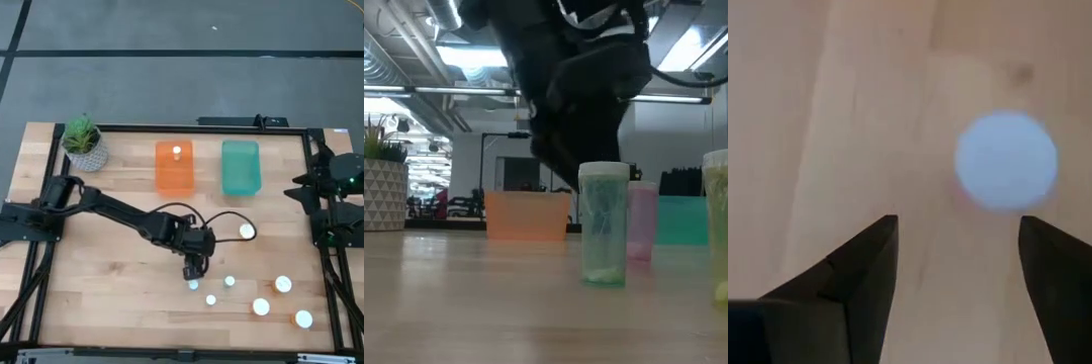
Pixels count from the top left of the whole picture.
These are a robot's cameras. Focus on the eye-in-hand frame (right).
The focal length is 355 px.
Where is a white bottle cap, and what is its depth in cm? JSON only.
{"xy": [1006, 161], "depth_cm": 14.7}
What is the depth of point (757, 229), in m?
0.142
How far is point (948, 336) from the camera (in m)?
0.139
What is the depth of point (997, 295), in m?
0.142
